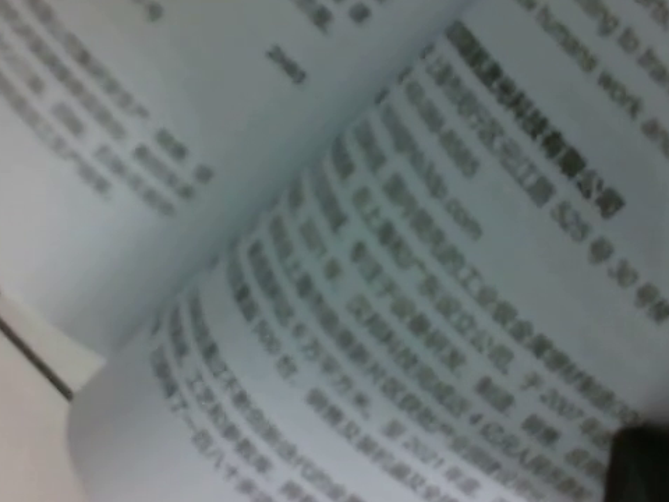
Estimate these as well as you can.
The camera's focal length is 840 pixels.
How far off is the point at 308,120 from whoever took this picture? 16.4 cm
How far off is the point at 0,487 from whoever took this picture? 21.9 cm
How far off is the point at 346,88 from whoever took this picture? 16.2 cm
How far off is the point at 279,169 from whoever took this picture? 16.8 cm
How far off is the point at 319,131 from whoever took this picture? 16.5 cm
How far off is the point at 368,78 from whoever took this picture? 16.0 cm
